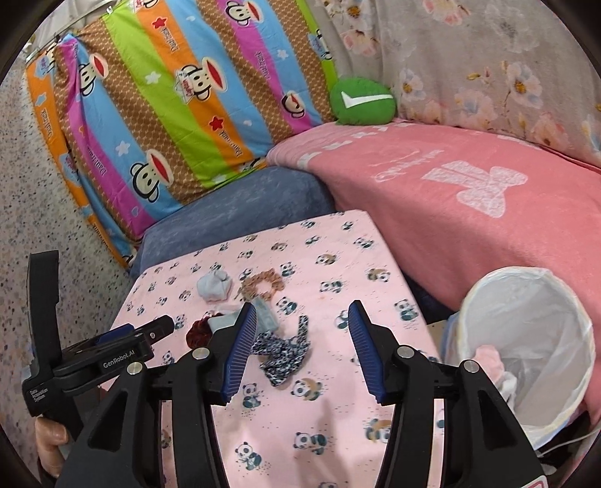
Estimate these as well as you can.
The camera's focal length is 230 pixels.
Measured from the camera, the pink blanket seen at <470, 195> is 351mm away.
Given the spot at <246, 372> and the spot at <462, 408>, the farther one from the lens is the spot at <246, 372>.
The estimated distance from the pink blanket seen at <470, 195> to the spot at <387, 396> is 439mm.
